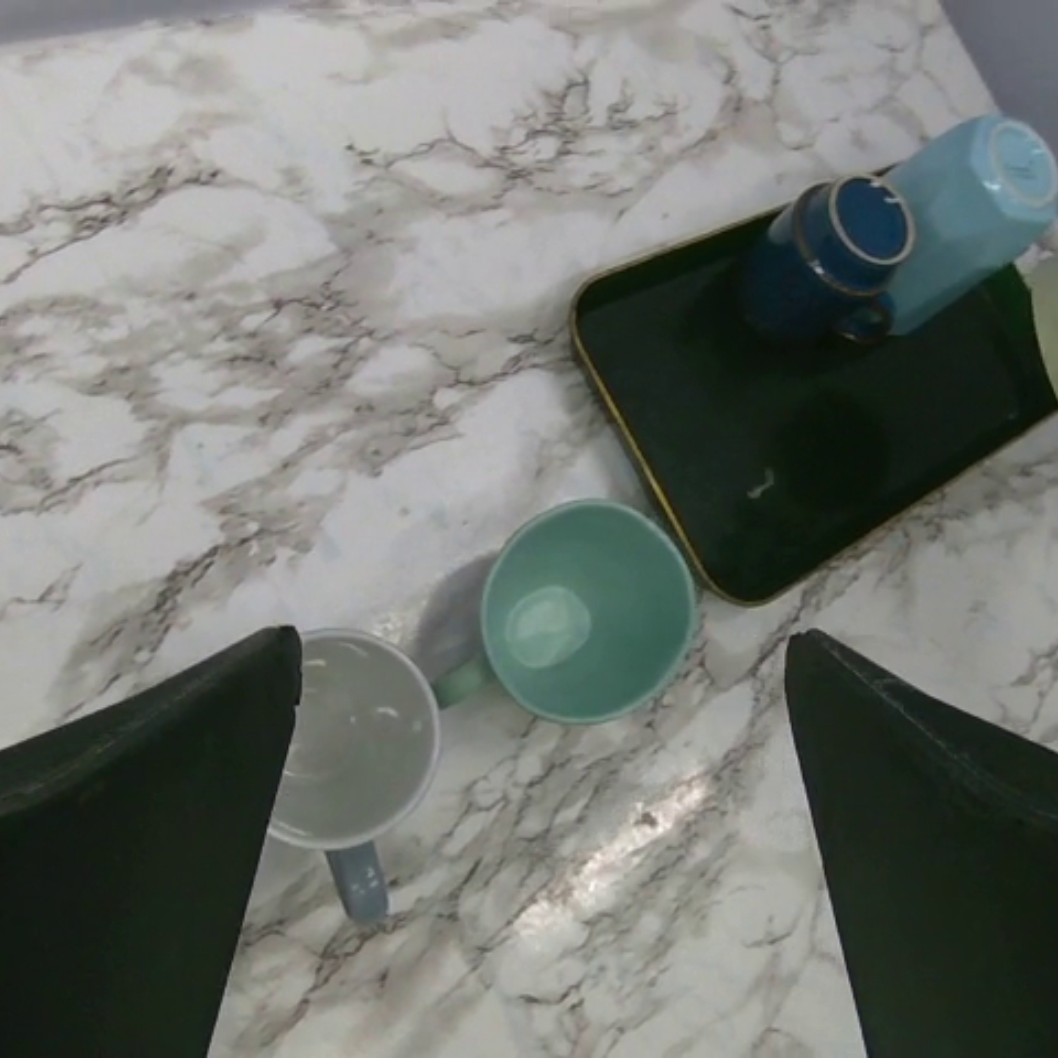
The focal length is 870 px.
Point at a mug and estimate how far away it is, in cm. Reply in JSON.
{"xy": [814, 276], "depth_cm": 42.3}
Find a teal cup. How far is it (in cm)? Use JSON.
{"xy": [587, 618], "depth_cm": 40.3}
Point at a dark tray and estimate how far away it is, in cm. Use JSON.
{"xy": [774, 452], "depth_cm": 46.8}
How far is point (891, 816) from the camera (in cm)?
10.0
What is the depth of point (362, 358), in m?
0.40
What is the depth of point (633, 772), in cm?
40.3
